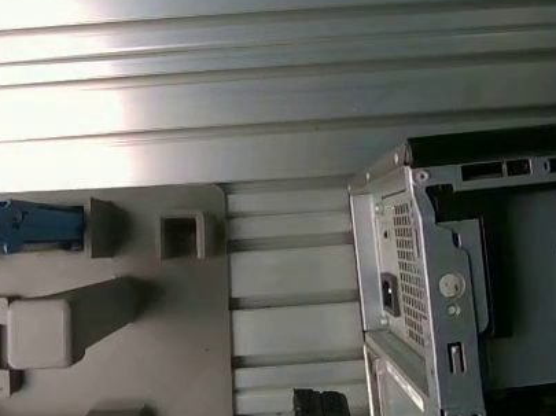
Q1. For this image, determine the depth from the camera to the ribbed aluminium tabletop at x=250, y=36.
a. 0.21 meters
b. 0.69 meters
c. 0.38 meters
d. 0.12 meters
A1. c

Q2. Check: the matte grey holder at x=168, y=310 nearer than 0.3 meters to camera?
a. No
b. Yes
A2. a

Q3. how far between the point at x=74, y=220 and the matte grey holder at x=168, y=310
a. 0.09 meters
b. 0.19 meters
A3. a

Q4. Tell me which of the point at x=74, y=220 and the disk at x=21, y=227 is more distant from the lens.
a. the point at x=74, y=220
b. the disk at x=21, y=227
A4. a

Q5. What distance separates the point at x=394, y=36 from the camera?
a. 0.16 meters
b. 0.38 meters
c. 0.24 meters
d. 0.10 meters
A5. b

